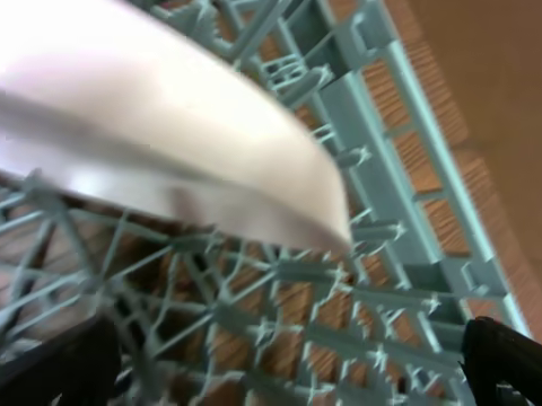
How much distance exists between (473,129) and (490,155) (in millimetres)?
36

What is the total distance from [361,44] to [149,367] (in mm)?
253

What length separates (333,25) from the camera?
0.872 ft

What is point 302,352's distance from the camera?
0.28 metres

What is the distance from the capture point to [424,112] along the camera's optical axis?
0.23 meters

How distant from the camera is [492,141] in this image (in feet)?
1.30

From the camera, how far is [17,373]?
2.56 inches

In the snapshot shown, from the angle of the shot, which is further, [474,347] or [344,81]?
[344,81]

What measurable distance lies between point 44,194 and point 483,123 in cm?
42.0

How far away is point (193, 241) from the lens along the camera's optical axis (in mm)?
243

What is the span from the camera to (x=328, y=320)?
286mm

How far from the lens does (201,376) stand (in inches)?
9.35

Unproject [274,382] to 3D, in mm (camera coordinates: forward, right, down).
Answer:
(259, 3, 128)

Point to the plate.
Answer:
[138,125]

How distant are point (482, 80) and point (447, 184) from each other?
0.21 metres

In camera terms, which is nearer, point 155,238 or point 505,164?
point 155,238

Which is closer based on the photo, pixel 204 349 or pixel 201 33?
pixel 201 33

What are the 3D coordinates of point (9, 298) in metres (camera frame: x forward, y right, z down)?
(0.204, -0.141, 0.051)
